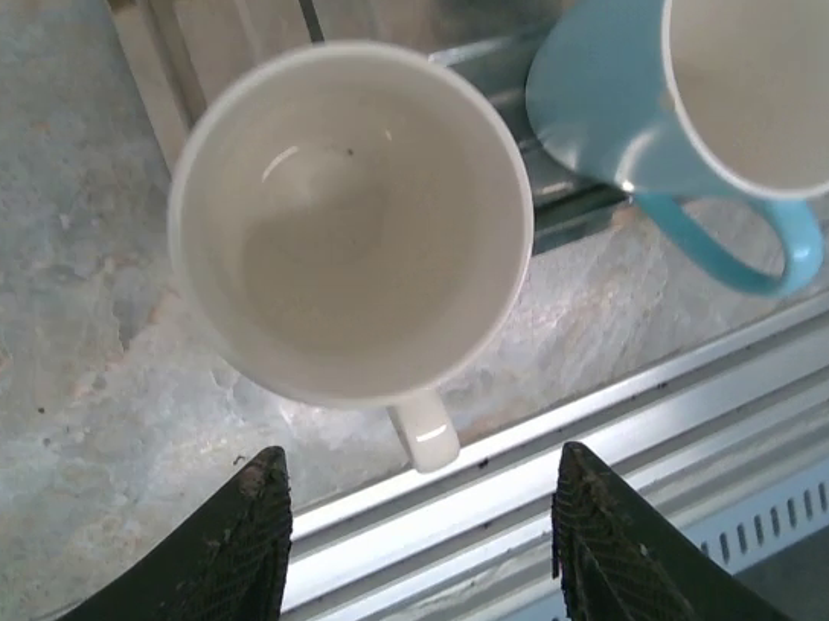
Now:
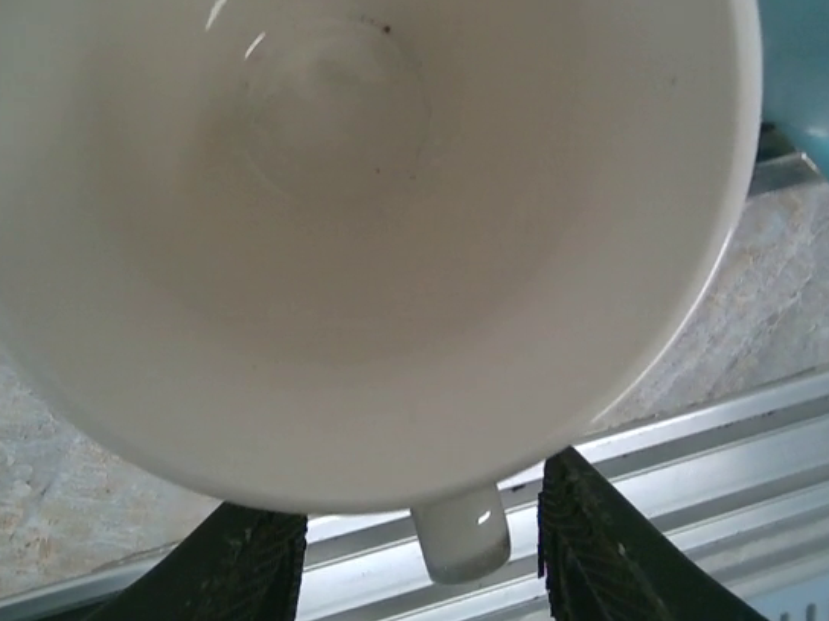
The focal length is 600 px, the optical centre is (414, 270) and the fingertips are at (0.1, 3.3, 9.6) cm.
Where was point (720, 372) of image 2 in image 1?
[615, 357]
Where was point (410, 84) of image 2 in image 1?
[368, 185]
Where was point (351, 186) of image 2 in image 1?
[336, 254]
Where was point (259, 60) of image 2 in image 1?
[274, 180]
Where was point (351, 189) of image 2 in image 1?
[337, 256]
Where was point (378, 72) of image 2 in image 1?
[348, 180]
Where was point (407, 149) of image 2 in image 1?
[371, 226]
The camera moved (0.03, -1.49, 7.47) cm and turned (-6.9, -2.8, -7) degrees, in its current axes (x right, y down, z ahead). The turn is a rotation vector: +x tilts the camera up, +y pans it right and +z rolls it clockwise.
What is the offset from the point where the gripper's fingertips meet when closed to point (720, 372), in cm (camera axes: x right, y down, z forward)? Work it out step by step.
Same point in image 1: (615, 357)
Lens distortion: small
Corrected for the turn = (615, 357) rotated by (6.9, 2.8, 7) degrees = (638, 311)
Parallax in x = 638 - 720 = -82 px
Pixels from centre = 638 - 414 = 224 px
Depth = (focal length * move right - pixels from centre * move ahead) / parallax = (600 * 0.03 - 224 * 7.47) / (-82) = (18 - 1673.28) / (-82) = -1655.28 / (-82) = 20.2 cm
Right of the camera ~ 10.5 cm
Down from the camera ~ 3.4 cm
Offset = (right, down, depth) - fingertips = (10.5, 3.4, 20.2) - (0.1, 3.3, 9.6) = (10.4, 0.1, 10.6) cm
Is that point where the fingertips would close? no
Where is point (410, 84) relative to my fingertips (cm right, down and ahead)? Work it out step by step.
Same point in image 1: (368, 185)
Lens distortion: small, but there's too little parallax to triangulate reliably
Depth by eye ~ 14.2 cm
Right of the camera = (x - centre x) * depth / focal length = (410 - 414) * 14.2 / 600 = -0.1 cm
Down from the camera = (y - centre y) * depth / focal length = (84 - 270) * 14.2 / 600 = -4.4 cm
Offset = (right, down, depth) - fingertips = (-0.1, -4.4, 14.2) - (0.1, 3.3, 9.6) = (-0.2, -7.7, 4.6) cm
Is that point where the fingertips would close? no
